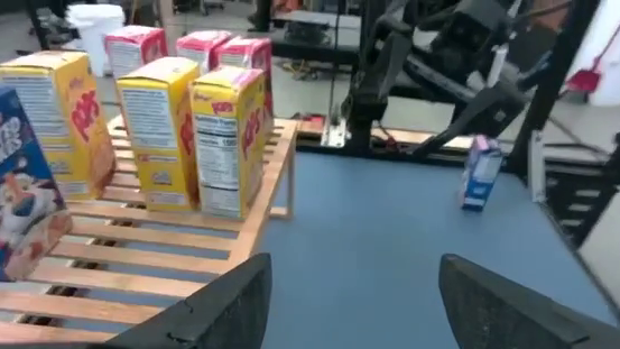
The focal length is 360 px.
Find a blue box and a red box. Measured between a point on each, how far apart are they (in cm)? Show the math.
Blue box: pixel (15, 213), depth: about 25.3 cm
Red box: pixel (135, 44), depth: about 39.3 cm
Difference across the image: about 18.2 cm
Depth difference = 39.3 - 25.3 = 14.0 cm
Straight-line distance = sqrt(difference across the image^2 + depth difference^2) = sqrt(18.2^2 + 14.0^2) = 23.0 cm
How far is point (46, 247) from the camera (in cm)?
28.3
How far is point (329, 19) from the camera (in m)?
1.180
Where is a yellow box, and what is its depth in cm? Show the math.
Pixel: (49, 77)
Opposite edges: (39, 53), (82, 199)
Apparent size = sqrt((82 - 39)^2 + (199 - 53)^2) = 152 px
Physical size: about 12.7 cm
Depth = focal length * physical size / apparent size = 360 * 12.7 / 152 = 30.1 cm
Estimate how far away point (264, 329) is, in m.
0.097
